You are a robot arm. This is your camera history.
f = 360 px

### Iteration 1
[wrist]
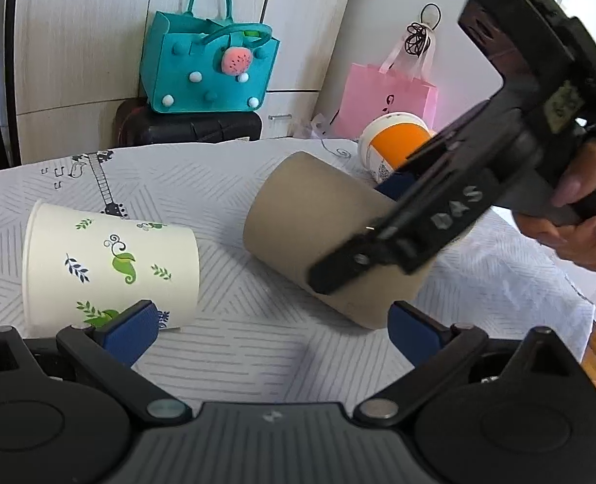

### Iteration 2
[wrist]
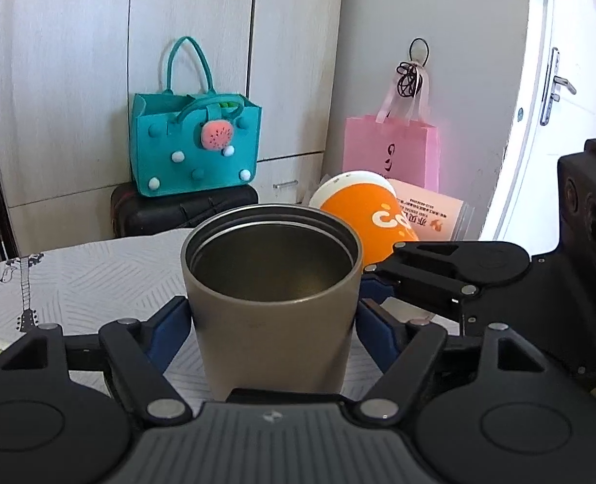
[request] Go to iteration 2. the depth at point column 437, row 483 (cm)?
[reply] Along the camera's viewing axis, point column 437, row 483 is 4 cm out.

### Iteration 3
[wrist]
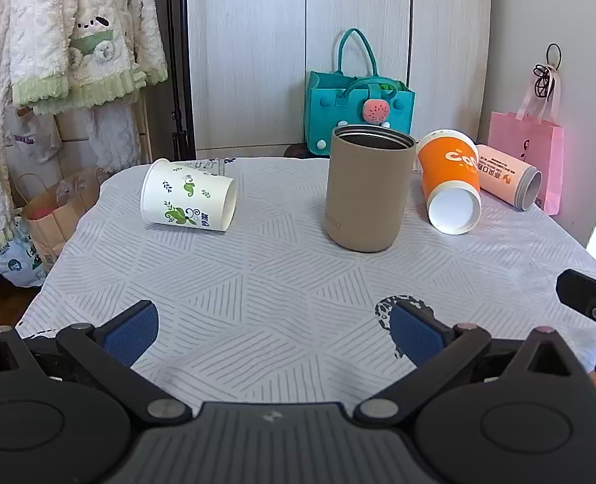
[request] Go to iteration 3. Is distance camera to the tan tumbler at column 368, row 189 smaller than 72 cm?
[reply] Yep
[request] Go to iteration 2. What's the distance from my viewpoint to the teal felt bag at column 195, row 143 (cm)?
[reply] The scene depth at the teal felt bag at column 195, row 143 is 73 cm.
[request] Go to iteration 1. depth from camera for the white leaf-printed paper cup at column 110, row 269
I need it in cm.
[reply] The camera sees the white leaf-printed paper cup at column 110, row 269 at a depth of 13 cm.
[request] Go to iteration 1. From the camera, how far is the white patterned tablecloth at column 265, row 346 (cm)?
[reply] Measured from the camera, the white patterned tablecloth at column 265, row 346 is 19 cm away.
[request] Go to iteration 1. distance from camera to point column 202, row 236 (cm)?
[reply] Seen from the camera, point column 202, row 236 lies at a depth of 24 cm.
